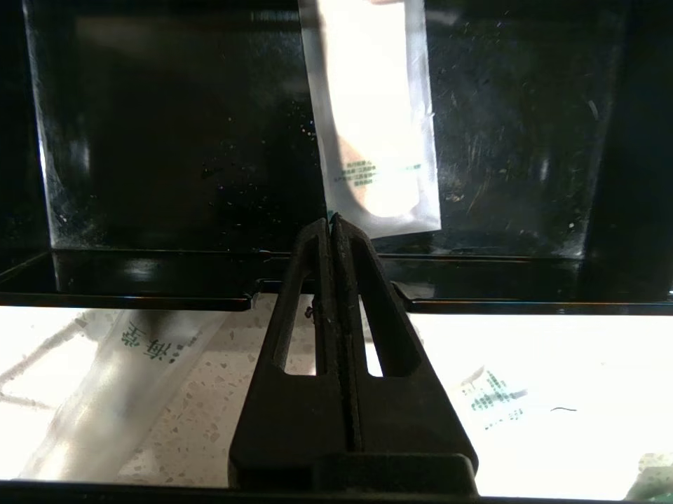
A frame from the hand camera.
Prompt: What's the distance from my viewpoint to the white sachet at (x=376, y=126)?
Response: Around 0.150 metres

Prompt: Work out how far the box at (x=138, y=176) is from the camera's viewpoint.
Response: Around 0.153 metres

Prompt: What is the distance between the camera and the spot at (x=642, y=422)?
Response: Around 0.212 metres

